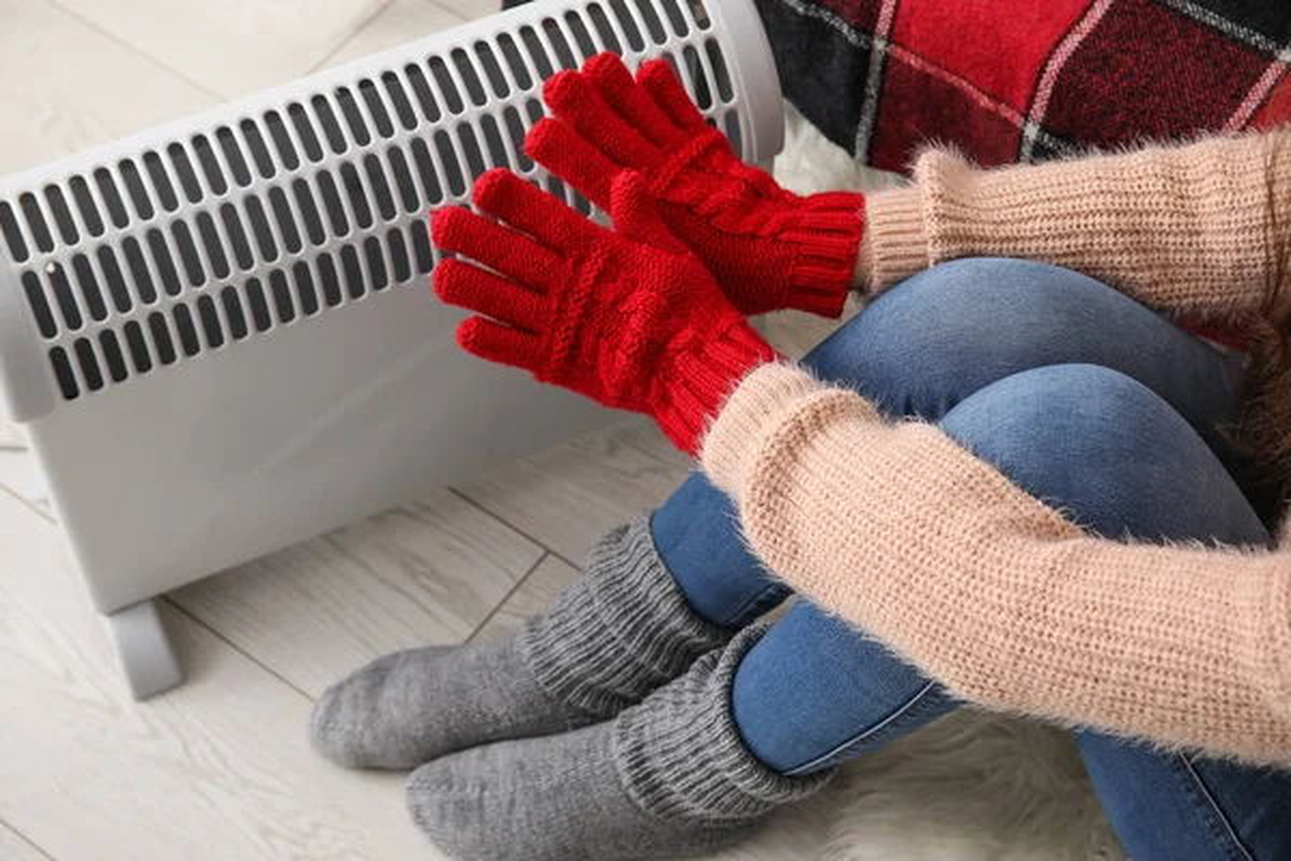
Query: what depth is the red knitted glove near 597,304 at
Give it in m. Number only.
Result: 1.32
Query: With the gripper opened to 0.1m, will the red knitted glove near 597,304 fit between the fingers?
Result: nope
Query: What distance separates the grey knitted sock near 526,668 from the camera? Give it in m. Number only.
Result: 1.58
